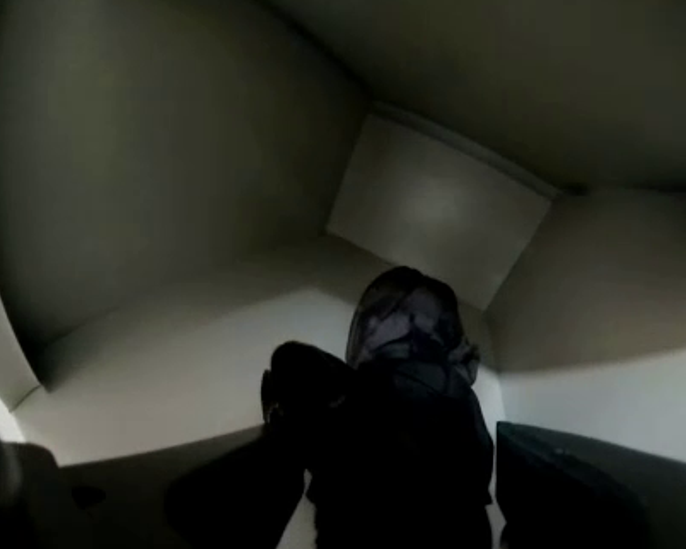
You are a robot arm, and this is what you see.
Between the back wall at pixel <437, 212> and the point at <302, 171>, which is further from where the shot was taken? The back wall at pixel <437, 212>
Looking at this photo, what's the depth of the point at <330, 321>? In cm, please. 23.1 centimeters
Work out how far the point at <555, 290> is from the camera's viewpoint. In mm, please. 188 millimeters
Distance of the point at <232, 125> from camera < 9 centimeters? No
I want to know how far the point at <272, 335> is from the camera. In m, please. 0.192 meters
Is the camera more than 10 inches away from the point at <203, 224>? No
